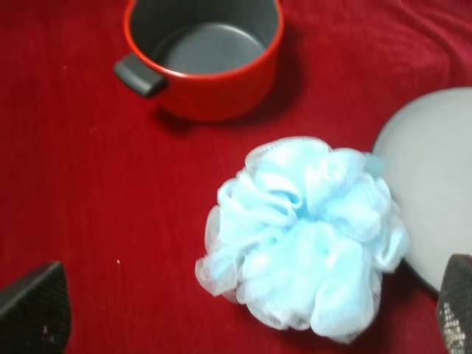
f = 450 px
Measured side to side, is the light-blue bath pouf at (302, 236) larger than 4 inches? yes
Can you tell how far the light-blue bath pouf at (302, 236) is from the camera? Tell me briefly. About 11.3 inches from the camera.
